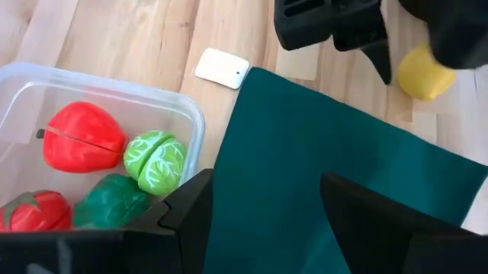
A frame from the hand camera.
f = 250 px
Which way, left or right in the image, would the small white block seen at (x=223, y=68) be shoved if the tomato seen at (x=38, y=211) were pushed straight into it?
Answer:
right
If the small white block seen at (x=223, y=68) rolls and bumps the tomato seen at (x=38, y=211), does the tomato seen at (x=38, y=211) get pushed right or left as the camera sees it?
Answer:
left
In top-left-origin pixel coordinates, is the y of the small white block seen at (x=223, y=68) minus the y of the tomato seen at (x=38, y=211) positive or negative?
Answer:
negative
